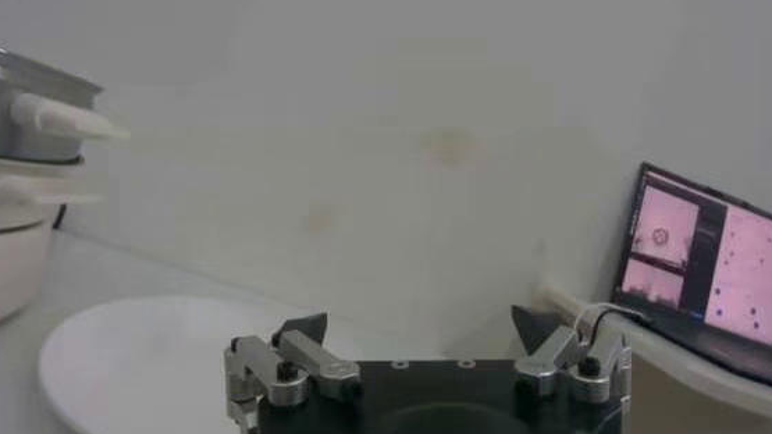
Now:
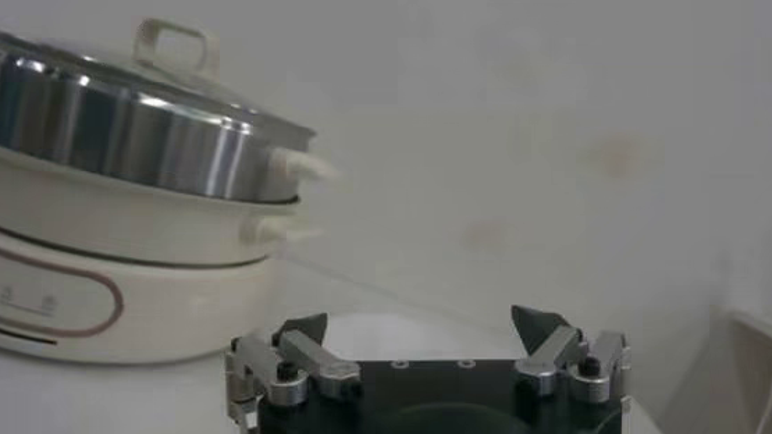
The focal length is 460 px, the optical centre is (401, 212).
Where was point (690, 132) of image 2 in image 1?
[514, 128]
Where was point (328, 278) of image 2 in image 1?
[151, 263]
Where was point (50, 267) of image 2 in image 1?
out of view
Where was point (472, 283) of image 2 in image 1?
[309, 267]
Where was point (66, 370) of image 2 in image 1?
out of view
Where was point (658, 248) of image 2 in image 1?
[485, 233]
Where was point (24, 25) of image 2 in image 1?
out of view
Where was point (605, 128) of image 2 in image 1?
[440, 119]
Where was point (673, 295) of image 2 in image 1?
[497, 277]
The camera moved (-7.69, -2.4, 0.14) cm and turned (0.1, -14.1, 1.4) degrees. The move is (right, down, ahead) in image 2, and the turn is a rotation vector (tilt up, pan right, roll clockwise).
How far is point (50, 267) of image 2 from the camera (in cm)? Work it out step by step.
In image 1: out of view, so can't triangulate
Depth by eye ≈ 32.1 cm
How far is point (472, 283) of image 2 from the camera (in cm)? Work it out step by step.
In image 1: (309, 267)
Lens distortion: small
Corrected for the turn = (309, 267) rotated by (-0.1, 14.1, -1.4) degrees = (425, 268)
Disparity in x = 425 − 472 = -47 px
Pixels from centre = 425 − 401 = 24 px
Depth = (focal length × move right − pixels from centre × move ahead) ÷ disparity = (460 × (-7.69) − 24 × 0.14) ÷ (-47) = (-3537.4 − 3.36) ÷ (-47) = -3540.76 ÷ (-47) = 75.3 cm
